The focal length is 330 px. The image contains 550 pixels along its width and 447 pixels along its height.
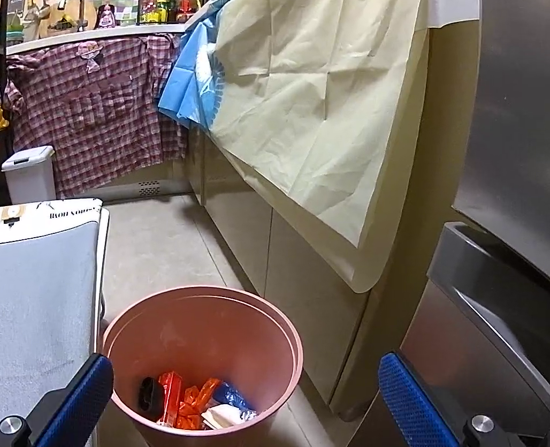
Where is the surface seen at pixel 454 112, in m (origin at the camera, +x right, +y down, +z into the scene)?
(0.146, -0.094, 0.229)

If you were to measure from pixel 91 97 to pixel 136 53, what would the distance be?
265 millimetres

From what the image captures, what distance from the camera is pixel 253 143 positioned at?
20.33 inches

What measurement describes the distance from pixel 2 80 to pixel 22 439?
1.525m

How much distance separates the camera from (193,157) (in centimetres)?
129.3

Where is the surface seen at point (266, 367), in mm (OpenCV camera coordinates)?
(-10, 210, 450)

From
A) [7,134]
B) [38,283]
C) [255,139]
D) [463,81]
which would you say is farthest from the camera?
[7,134]

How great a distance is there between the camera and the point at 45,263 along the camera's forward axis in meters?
0.417

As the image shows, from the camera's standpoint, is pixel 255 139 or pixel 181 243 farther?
pixel 181 243

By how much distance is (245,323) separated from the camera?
469 mm

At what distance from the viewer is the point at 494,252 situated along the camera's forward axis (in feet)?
0.493

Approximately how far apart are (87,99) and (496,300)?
1.475m

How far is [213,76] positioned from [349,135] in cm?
56.0

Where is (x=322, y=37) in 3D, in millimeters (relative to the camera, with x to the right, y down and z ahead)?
(60, -222, 345)

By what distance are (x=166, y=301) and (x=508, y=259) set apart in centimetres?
42.8

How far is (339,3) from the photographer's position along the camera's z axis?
1.011 ft

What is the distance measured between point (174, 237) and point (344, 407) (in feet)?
2.956

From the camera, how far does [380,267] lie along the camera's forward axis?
29.0 cm

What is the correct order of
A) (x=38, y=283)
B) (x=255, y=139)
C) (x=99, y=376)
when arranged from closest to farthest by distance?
(x=99, y=376) → (x=38, y=283) → (x=255, y=139)

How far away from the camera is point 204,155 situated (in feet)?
3.682

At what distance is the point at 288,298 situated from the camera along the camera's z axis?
23.48 inches

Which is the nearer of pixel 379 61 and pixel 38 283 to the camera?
pixel 379 61

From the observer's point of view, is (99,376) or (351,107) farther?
(351,107)
